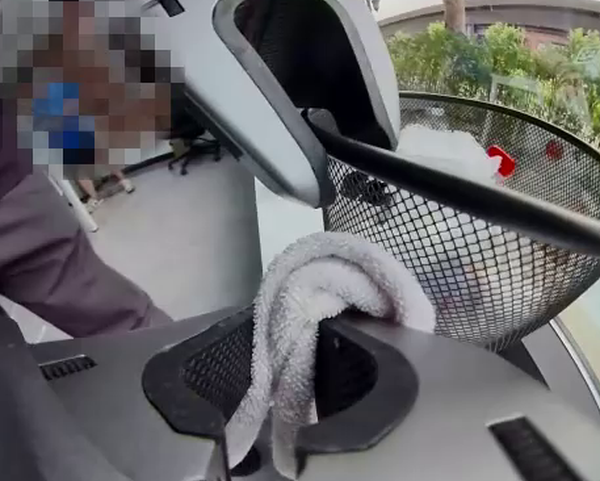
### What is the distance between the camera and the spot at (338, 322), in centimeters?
9.2 centimeters.

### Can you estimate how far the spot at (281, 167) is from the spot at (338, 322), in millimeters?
73 millimeters.

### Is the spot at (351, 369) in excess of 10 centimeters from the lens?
No.

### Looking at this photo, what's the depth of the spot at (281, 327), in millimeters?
93 millimeters.

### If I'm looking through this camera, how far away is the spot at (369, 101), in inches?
3.1 inches.

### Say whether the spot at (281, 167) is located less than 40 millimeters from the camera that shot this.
No.

